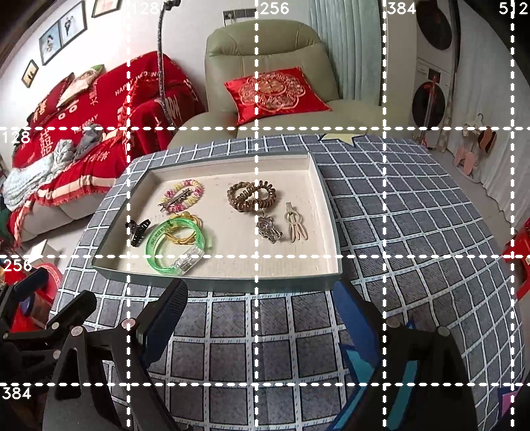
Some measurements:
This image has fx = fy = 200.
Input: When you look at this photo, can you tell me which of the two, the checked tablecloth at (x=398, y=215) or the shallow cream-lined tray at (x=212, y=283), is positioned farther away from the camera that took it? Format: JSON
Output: {"value": "checked tablecloth"}
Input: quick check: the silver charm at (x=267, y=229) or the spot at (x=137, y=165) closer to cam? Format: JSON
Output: {"value": "silver charm at (x=267, y=229)"}
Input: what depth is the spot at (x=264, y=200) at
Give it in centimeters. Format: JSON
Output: {"value_cm": 25.2}
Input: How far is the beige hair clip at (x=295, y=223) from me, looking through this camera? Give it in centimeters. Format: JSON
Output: {"value_cm": 23.8}
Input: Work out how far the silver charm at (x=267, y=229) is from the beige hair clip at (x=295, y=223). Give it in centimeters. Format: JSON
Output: {"value_cm": 3.3}
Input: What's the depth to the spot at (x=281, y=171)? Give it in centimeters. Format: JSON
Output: {"value_cm": 31.9}
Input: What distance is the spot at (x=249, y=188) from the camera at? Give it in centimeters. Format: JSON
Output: {"value_cm": 26.2}
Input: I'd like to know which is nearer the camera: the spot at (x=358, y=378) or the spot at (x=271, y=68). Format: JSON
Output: {"value": "spot at (x=358, y=378)"}
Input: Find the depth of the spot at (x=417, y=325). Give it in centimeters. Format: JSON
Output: {"value_cm": 13.9}
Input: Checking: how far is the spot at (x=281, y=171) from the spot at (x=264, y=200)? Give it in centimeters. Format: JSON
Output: {"value_cm": 9.2}
